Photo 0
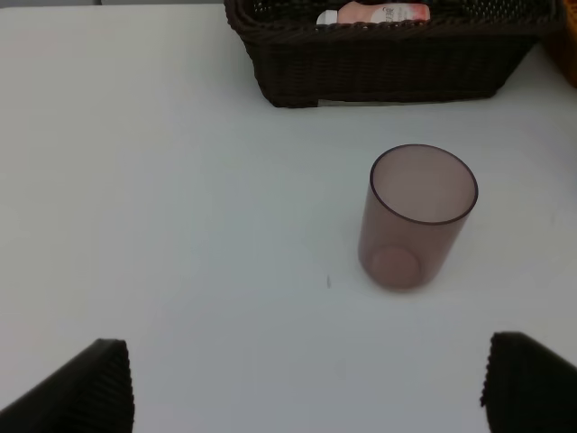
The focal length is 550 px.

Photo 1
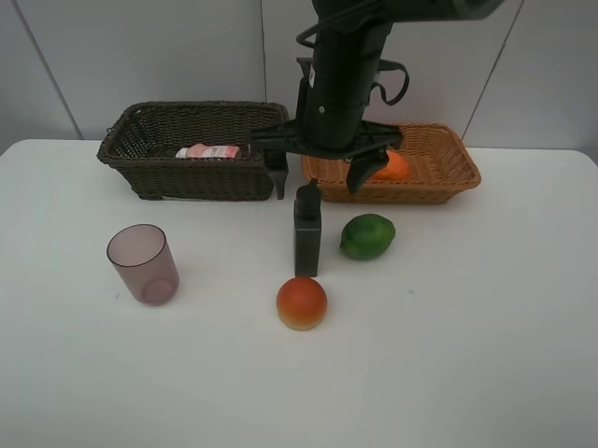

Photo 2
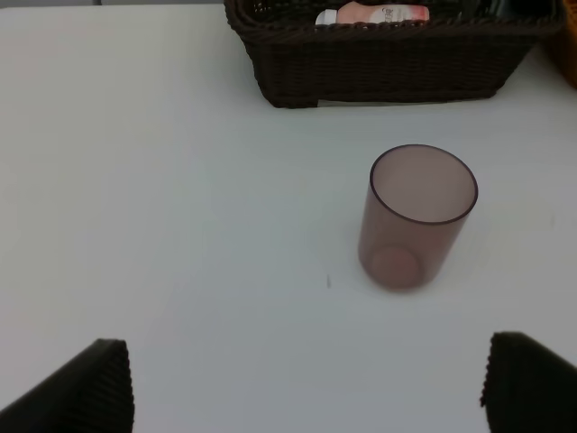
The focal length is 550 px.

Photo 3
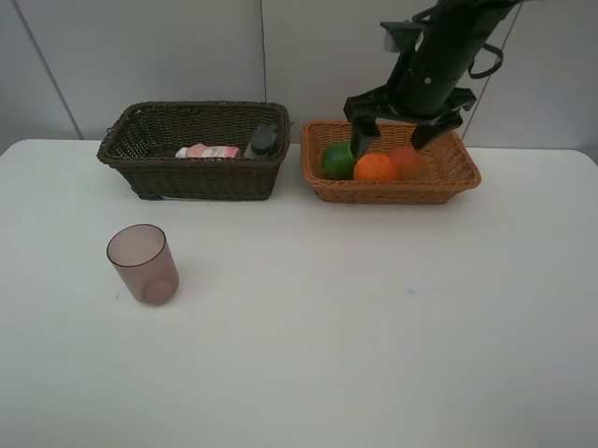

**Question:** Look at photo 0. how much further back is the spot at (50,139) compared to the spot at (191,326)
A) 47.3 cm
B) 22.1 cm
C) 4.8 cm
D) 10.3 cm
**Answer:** D

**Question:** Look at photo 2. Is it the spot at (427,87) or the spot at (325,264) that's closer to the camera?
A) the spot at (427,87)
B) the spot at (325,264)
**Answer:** B

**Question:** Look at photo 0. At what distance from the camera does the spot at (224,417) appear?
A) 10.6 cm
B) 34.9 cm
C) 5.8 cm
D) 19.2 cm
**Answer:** B

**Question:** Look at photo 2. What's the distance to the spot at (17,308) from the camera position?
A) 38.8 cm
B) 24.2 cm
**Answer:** A

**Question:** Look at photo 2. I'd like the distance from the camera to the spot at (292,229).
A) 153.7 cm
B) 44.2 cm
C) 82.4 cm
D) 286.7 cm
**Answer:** B

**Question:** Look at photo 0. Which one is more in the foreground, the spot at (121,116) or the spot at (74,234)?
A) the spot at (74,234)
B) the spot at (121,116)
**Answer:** A

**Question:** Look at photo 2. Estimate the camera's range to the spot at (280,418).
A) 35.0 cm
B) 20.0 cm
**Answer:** A

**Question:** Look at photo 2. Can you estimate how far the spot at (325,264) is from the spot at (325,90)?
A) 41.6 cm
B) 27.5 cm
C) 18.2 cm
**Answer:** C

